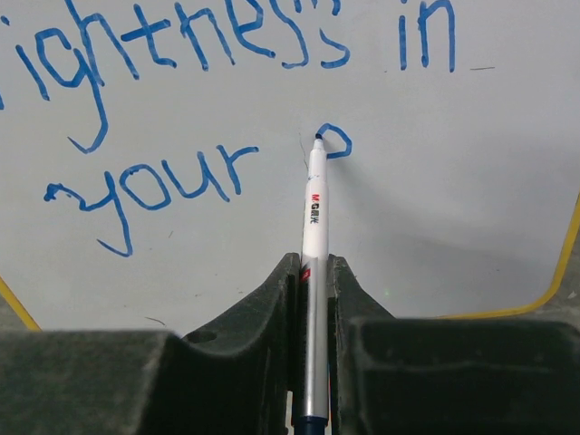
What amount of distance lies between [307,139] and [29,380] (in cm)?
16.8

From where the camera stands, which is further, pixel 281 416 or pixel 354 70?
pixel 354 70

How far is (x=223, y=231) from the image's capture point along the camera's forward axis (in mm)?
226

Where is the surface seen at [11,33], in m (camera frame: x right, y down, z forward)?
(-0.113, -0.075, 0.172)

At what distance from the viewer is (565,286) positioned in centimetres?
28.5

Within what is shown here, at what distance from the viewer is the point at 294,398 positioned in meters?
0.105

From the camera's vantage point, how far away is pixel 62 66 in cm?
17.9

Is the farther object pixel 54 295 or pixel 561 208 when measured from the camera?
pixel 54 295

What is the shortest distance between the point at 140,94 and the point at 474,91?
0.153 meters

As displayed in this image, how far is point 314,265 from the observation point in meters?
0.138

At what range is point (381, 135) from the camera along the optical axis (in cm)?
18.9

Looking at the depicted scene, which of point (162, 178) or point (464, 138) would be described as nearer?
point (464, 138)

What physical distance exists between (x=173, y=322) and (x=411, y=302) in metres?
0.158

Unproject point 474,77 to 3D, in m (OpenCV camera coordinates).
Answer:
(0.084, -0.064, 0.171)

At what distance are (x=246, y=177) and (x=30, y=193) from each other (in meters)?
0.111

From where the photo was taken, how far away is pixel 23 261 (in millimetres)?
241

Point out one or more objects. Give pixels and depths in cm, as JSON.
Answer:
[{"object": "board", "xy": [486, 199], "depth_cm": 20.7}, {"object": "white marker", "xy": [314, 208], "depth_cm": 15.7}]

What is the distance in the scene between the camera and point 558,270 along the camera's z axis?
0.234 meters
